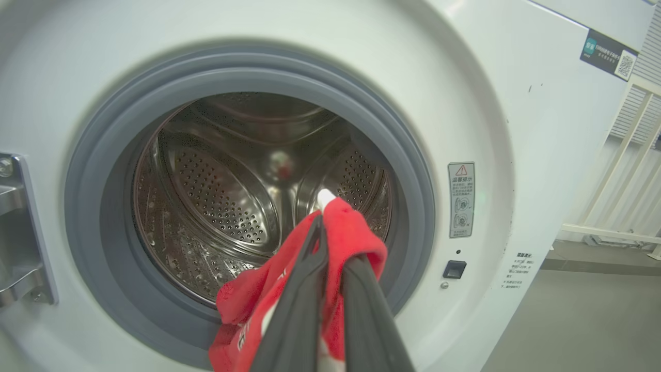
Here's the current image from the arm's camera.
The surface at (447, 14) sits 175 millimetres from the camera.
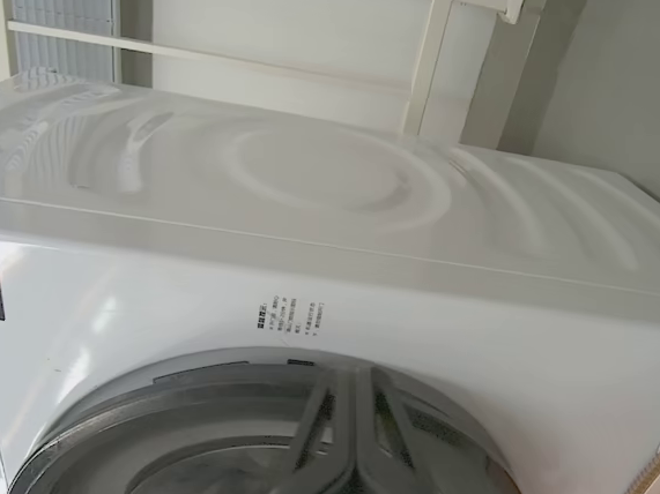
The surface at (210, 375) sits 410 millimetres from the camera.
